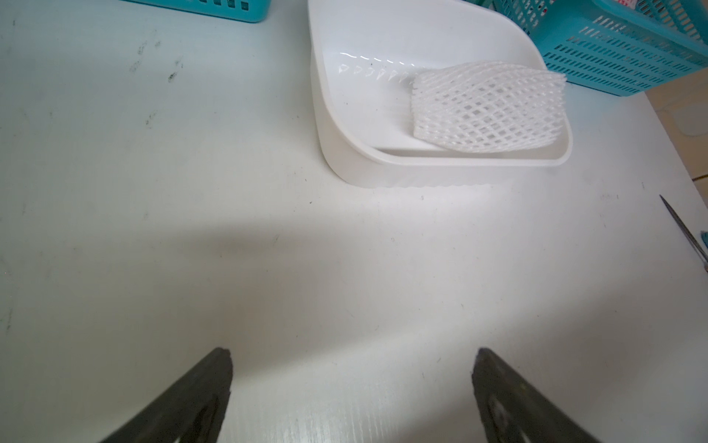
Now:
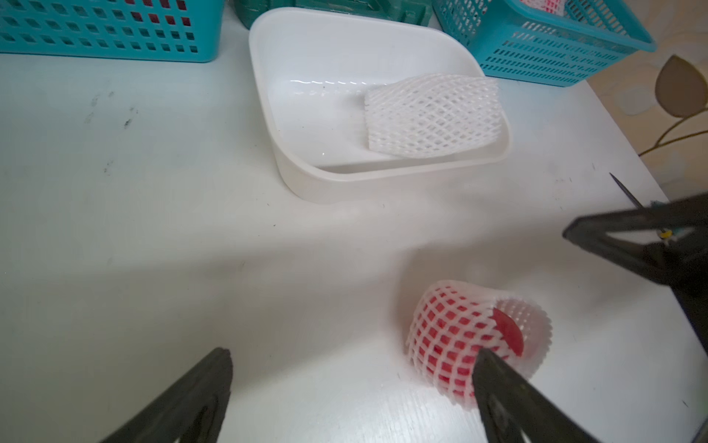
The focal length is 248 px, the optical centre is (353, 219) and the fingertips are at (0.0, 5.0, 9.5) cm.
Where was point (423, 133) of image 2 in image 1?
[476, 124]
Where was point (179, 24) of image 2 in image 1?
out of view
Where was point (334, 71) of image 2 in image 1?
[384, 48]
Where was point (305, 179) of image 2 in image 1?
[349, 156]
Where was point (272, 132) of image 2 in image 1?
[325, 99]
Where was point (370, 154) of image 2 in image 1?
[413, 141]
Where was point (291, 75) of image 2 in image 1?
[341, 45]
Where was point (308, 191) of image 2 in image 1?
[348, 171]
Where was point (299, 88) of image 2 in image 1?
[346, 62]
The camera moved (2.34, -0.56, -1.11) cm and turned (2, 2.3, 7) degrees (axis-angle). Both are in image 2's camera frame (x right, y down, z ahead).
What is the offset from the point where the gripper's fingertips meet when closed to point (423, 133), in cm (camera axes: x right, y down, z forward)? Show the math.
Match in image 1: (476, 124)
Lens distortion: small
With the camera's turn undone = (476, 124) rotated by (-2, -2.3, -7) degrees = (451, 122)
Shift in x = 451 - 423 = 28 px
Pixels from centre = 451 - 353 = 98 px
Depth = (focal length * move right - pixels from centre * move ahead) / shift = (248 * 2.34 - 98 * (-1.11)) / 28 = (580.32 - (-108.78)) / 28 = 689.1 / 28 = 24.6 cm
Right of the camera: about 7.0 cm
Down from the camera: about -8.0 cm
Offset = (right, down, depth) - fingertips = (7.0, -8.0, 24.6) - (0.0, 5.0, 9.5) = (7.0, -13.0, 15.1) cm
Is that point where the fingertips would close? no
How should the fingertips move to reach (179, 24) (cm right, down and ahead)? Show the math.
Match in image 1: out of view, so can't triangulate
Depth: about 19.8 cm
Right of the camera: about -13.9 cm
Down from the camera: about -14.6 cm
Offset = (right, down, depth) - fingertips = (-13.9, -14.6, 19.8) - (0.0, 5.0, 9.5) = (-13.9, -19.6, 10.3) cm
Is that point where the fingertips would close? no
